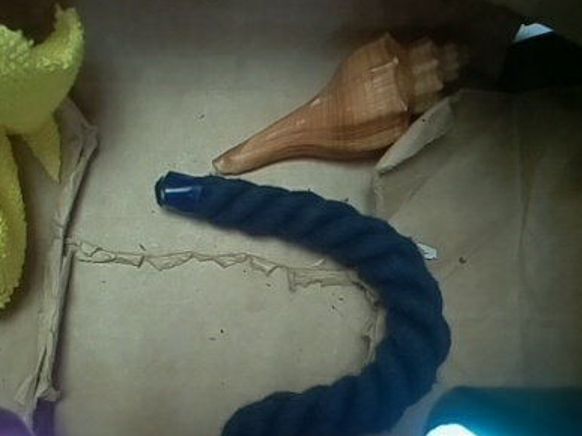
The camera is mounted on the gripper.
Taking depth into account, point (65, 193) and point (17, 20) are 56mm apart.
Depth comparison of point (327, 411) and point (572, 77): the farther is point (572, 77).
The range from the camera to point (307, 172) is 167mm.
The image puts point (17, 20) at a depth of 146mm.
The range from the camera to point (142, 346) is 152mm.
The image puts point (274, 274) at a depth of 161mm.
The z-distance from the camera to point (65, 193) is 153mm.
